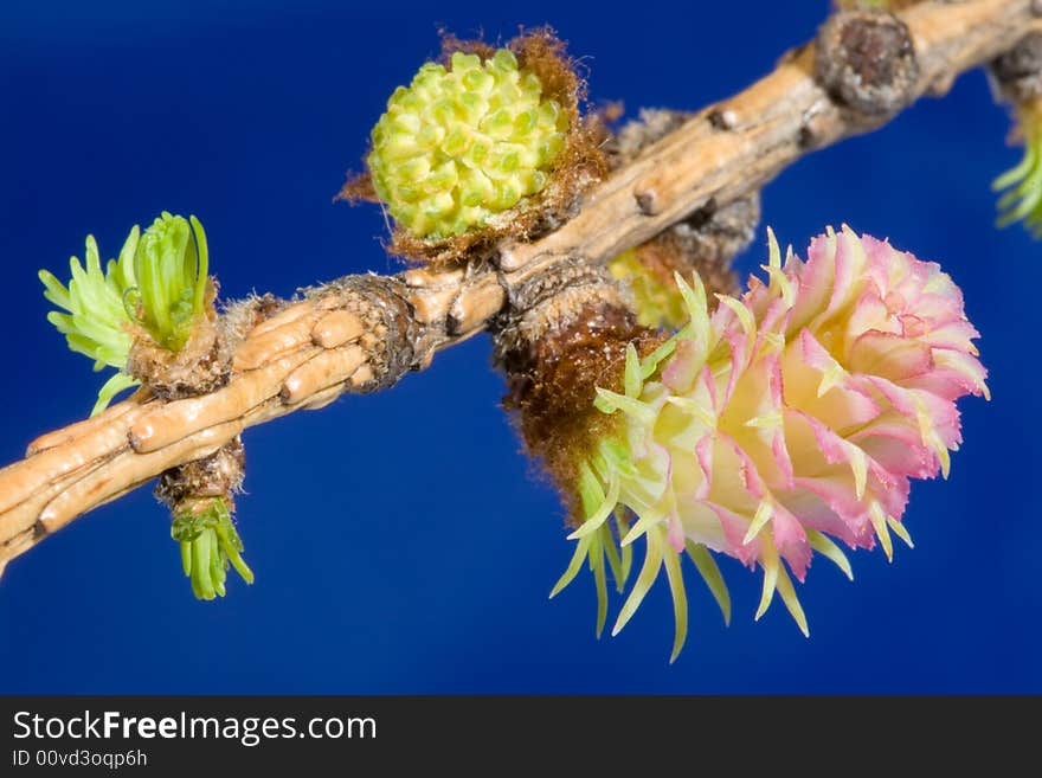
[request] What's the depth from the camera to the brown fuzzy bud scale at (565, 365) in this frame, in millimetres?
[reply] 69 mm
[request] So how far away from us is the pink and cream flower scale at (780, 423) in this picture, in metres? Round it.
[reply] 0.06 m
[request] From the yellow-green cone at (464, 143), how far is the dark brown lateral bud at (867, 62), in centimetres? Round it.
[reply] 2 cm
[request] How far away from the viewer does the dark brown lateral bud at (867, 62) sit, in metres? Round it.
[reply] 0.08 m
